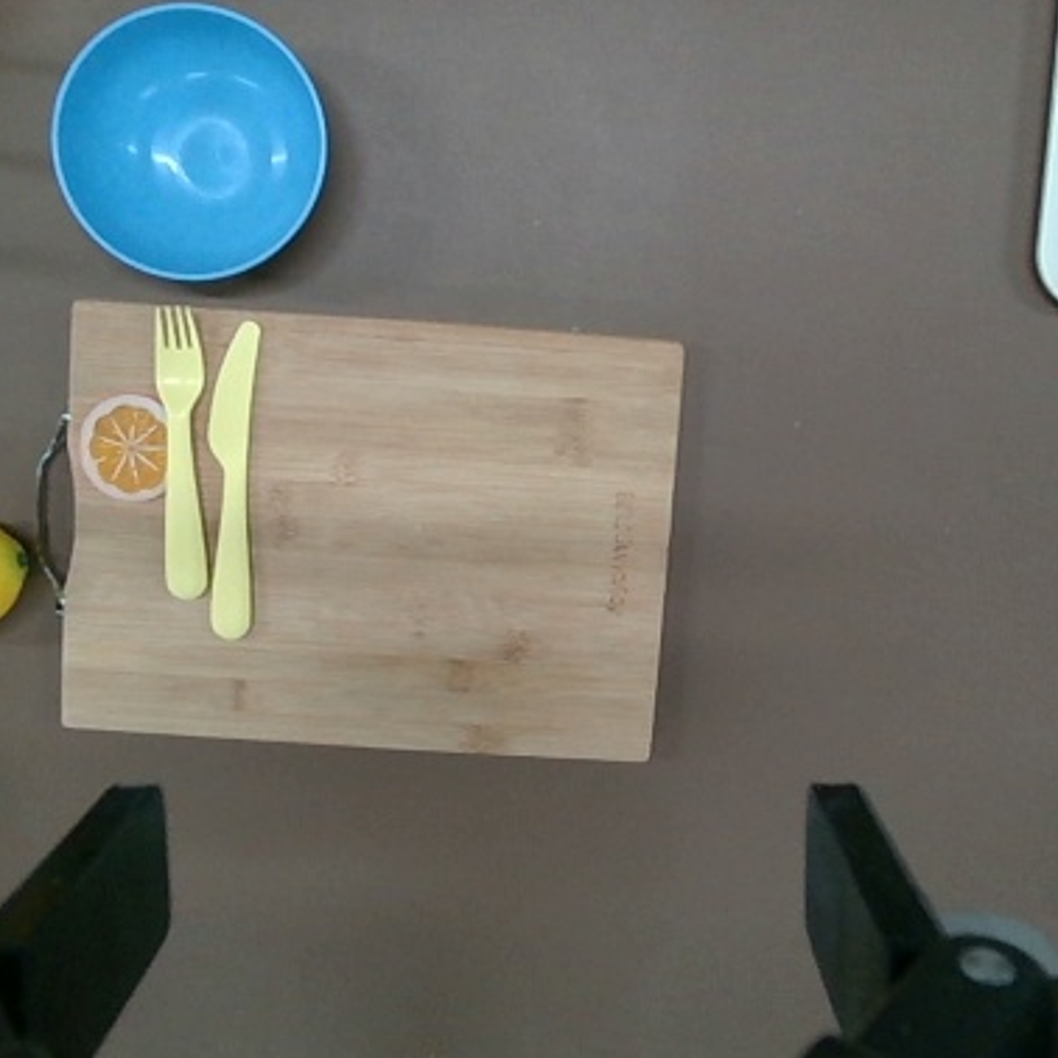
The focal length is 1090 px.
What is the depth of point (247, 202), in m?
0.57
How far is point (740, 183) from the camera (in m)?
0.59
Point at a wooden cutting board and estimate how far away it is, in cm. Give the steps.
Position in the image: (457, 482)
Edges: (77, 513), (666, 550)
Span in the image = √((666 − 77)² + (550 − 513)²) = 590 px
Real span ≈ 32.0 cm
Depth = focal length × real span / span in the image = 1090 × 32.0 / 590 = 59.1 cm
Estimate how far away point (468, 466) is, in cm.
58.9
